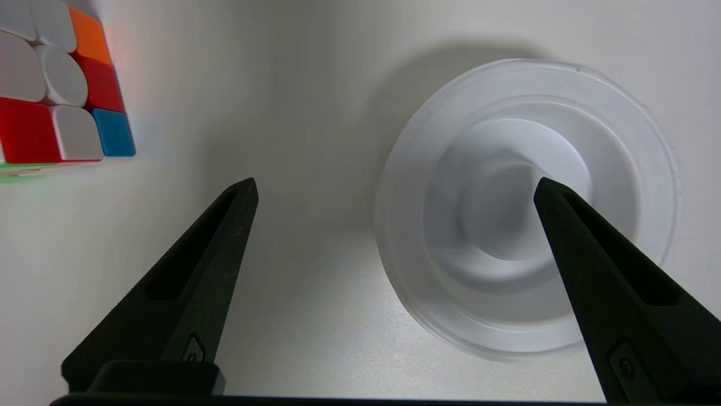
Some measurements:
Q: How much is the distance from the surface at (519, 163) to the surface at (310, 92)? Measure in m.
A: About 0.089 m, straight-line.
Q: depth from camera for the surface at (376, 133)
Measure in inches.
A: It's roughly 6.0 in from the lens.
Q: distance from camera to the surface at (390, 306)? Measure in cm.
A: Around 16.2 cm.
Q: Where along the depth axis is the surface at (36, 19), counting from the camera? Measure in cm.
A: Roughly 11.0 cm.
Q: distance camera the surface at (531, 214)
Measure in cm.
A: Looks like 14.9 cm.
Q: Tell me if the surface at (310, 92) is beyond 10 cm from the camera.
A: yep
